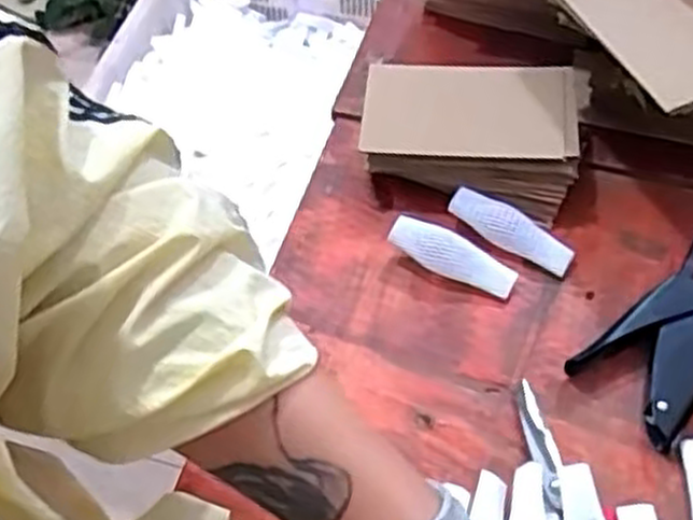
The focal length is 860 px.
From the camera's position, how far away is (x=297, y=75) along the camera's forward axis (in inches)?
65.29

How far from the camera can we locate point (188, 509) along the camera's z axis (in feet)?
1.39

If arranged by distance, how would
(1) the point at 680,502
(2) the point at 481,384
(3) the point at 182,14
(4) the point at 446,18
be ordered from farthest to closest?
(3) the point at 182,14, (4) the point at 446,18, (2) the point at 481,384, (1) the point at 680,502

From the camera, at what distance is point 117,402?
0.31m

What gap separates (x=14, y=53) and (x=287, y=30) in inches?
55.89

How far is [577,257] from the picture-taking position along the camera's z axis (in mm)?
589

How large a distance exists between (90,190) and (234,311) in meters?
0.07

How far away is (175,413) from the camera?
310mm

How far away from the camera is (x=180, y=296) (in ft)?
1.03

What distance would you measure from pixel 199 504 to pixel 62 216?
19.1 cm

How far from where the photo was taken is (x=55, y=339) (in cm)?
30.1

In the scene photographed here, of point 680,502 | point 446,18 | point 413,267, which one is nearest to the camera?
point 680,502

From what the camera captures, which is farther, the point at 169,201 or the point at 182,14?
the point at 182,14

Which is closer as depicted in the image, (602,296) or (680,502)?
(680,502)

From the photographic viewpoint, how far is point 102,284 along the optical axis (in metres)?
0.30

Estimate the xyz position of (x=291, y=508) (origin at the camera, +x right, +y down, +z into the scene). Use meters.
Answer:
(-0.021, 0.093, 0.328)

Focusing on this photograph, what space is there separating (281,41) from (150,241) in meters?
1.41

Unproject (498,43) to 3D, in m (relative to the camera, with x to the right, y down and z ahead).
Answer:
(0.130, -0.185, 0.721)

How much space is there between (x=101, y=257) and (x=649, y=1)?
0.44m

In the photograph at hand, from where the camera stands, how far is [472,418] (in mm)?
516

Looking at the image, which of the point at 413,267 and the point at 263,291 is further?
the point at 413,267

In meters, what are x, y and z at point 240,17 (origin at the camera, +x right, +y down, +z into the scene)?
(-0.206, -0.471, 1.657)

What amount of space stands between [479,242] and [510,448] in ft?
0.47
